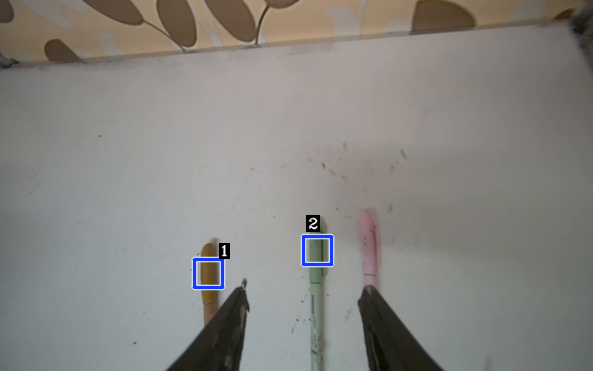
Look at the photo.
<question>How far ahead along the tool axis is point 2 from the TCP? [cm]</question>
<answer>Estimated 10.3 cm.</answer>
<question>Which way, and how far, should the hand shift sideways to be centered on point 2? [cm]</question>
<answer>Roughly 1.6 cm right for point 2.</answer>
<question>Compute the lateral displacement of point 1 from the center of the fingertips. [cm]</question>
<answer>About 10.7 cm left.</answer>
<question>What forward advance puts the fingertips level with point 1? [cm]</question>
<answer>Estimated 10.5 cm.</answer>
